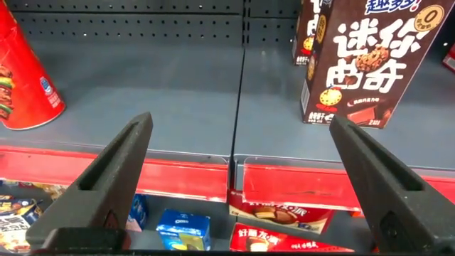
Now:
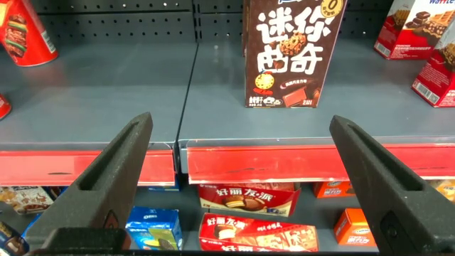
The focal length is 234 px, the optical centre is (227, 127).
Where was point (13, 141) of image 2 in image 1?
[68, 141]
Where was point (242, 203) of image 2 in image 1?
[272, 215]
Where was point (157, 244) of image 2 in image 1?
[185, 248]
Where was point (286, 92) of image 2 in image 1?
[353, 110]
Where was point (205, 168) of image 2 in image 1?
[261, 188]
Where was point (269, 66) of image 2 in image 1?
[339, 81]
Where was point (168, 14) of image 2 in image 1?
[217, 17]
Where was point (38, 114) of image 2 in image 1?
[90, 114]
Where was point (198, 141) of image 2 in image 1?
[258, 158]
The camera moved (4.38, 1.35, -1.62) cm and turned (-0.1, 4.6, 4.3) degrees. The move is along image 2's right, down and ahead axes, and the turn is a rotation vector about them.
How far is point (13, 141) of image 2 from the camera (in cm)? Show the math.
Match in image 1: (68, 141)
Lens distortion: small
With the camera's turn undone = (68, 141) rotated by (0.1, -4.6, -4.3) degrees = (41, 155)
Disparity in x = 41 - 13 = 28 px
Pixels from centre = 41 - 227 = -186 px
Depth = (focal length · move right - pixels from centre · move ahead) / disparity = (234 · 4.38 - (-186) · (-1.62)) / 28 = (1024.92 - 301.32) / 28 = 723.6 / 28 = 25.8 cm
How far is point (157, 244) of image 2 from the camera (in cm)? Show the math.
Match in image 1: (185, 248)
Lens distortion: small
With the camera's turn undone = (185, 248) rotated by (0.1, -4.6, -4.3) degrees = (175, 253)
Disparity in x = 175 - 157 = 18 px
Pixels from centre = 175 - 227 = -52 px
Depth = (focal length · move right - pixels from centre · move ahead) / disparity = (234 · 4.38 - (-52) · (-1.62)) / 18 = (1024.92 - 84.24) / 18 = 940.68 / 18 = 52.3 cm
